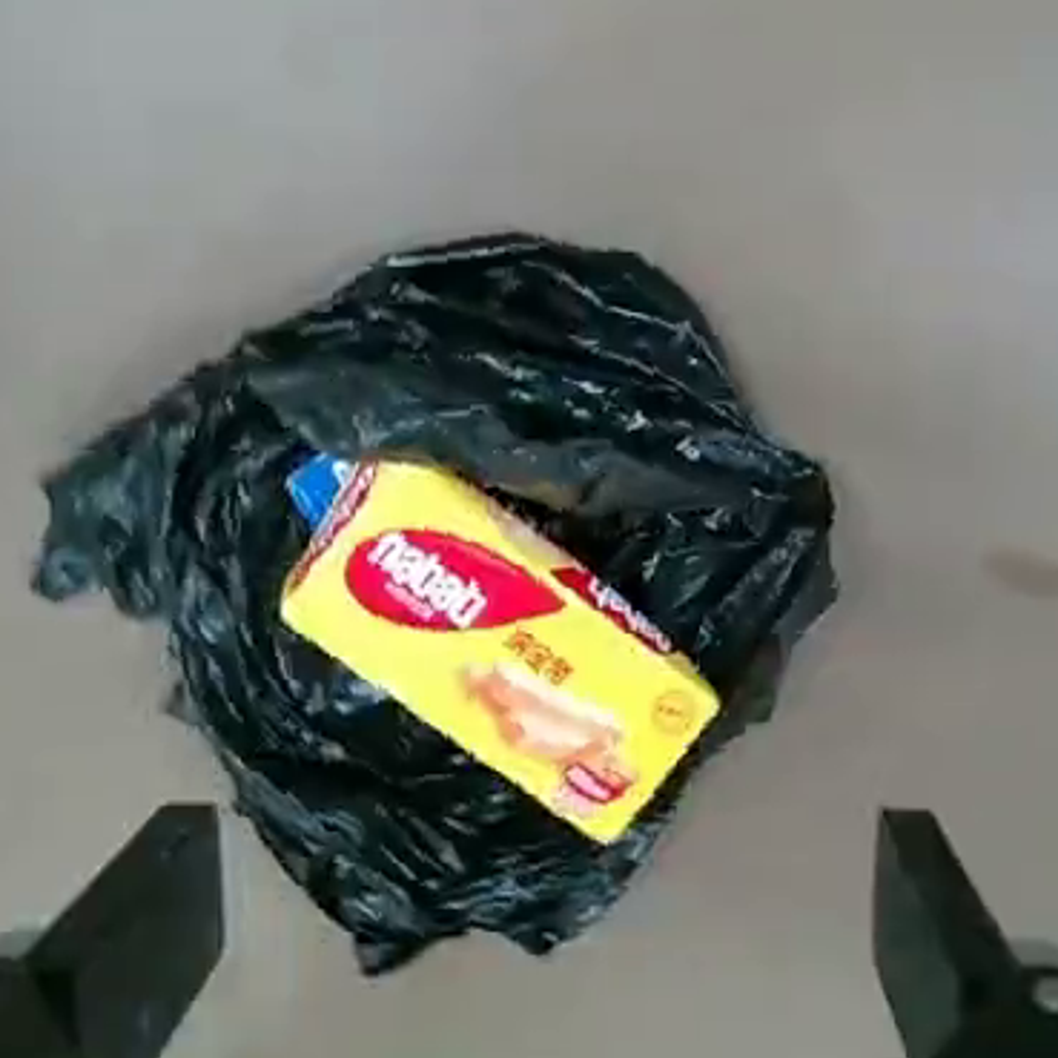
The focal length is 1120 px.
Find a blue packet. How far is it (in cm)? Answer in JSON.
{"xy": [313, 483], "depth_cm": 54.1}
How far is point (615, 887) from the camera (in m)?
0.598
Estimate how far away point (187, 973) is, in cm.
13.0
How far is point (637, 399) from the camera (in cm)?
56.1
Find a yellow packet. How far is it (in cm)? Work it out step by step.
Pixel: (508, 655)
Edge pixels: (328, 519), (679, 769)
Size in pixels = √((679 − 328)² + (769 − 519)²) = 431 px
Real size ≈ 21.0 cm
Distance = focal length × real size / size in pixels = 1120 × 21.0 / 431 = 54.6 cm
